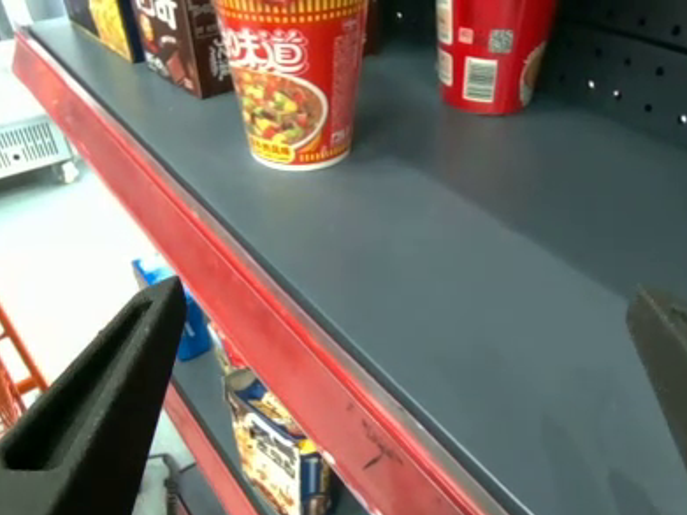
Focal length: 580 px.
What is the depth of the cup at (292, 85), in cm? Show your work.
Real span ≈ 7.8 cm
Edge pixels: (234, 85), (357, 85)
Apparent span = 357 - 234 = 123 px
Depth = focal length × real span / apparent span = 580 × 7.8 / 123 = 36.8 cm
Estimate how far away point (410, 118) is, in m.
0.447
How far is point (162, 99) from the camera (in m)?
0.472
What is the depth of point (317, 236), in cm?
33.3
